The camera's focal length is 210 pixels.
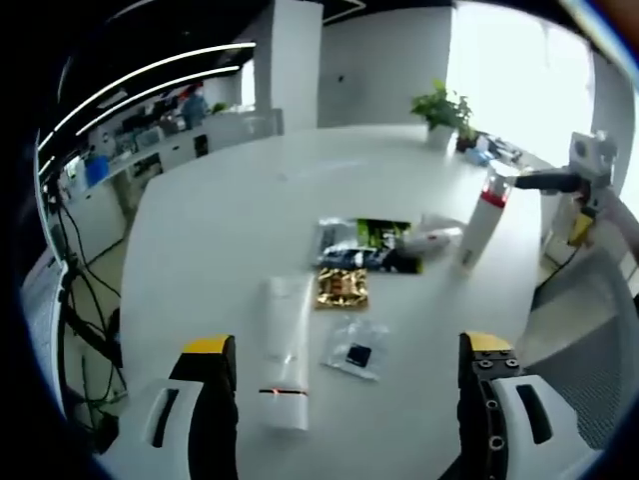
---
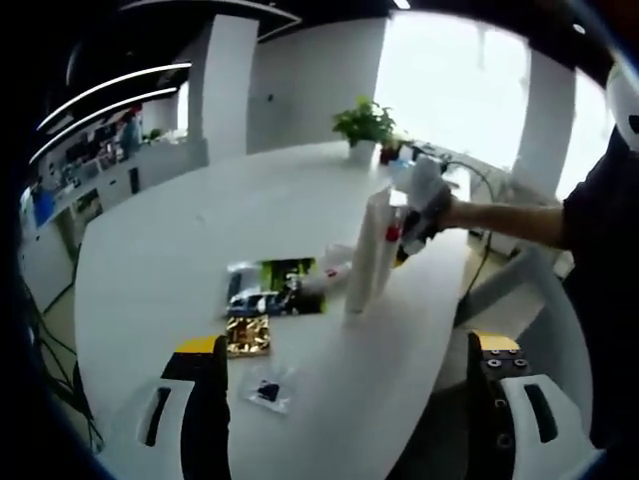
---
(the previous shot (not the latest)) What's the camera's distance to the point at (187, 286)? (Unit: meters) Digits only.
0.243

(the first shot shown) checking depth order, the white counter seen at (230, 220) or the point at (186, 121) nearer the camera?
white counter seen at (230, 220)

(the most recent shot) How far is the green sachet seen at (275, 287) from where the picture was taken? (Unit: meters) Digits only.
0.315

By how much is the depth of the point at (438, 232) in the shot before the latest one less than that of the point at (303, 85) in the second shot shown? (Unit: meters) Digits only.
1.851

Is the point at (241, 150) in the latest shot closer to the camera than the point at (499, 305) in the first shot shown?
no

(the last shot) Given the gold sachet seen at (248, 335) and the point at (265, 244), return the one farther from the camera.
point at (265, 244)

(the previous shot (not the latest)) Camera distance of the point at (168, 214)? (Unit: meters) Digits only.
0.388

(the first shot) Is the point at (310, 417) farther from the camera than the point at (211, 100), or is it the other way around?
point at (211, 100)

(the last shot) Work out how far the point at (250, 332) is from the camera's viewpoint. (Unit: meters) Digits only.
0.246

